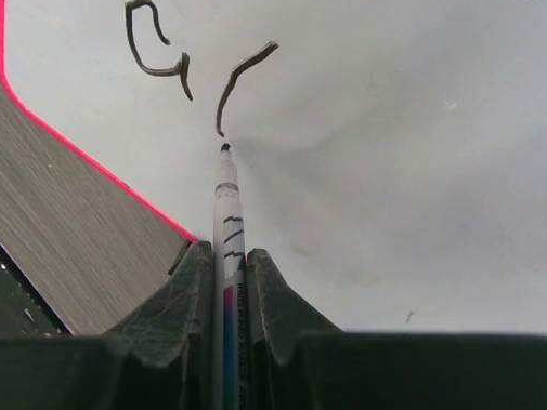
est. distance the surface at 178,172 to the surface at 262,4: 3.9 in
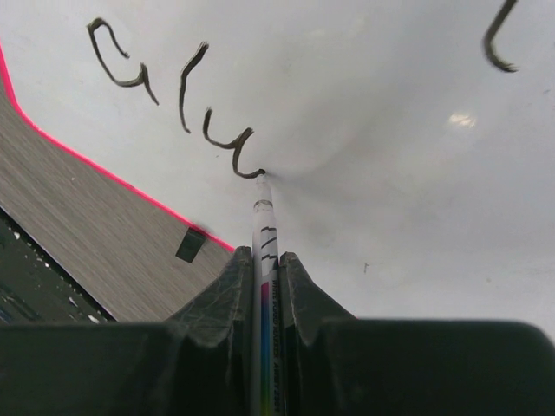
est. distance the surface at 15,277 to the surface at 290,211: 9.4 in
